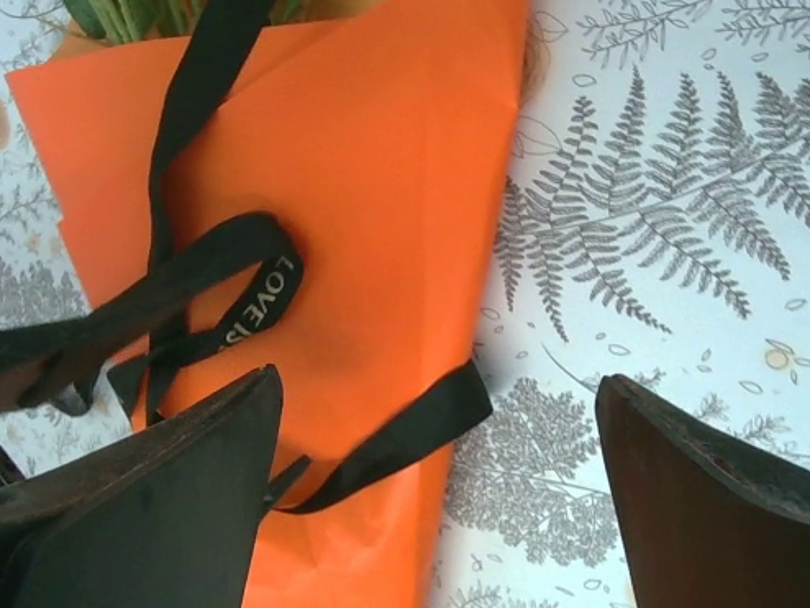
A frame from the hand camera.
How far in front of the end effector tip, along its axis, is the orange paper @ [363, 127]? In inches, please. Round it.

6 inches

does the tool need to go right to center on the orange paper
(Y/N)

N

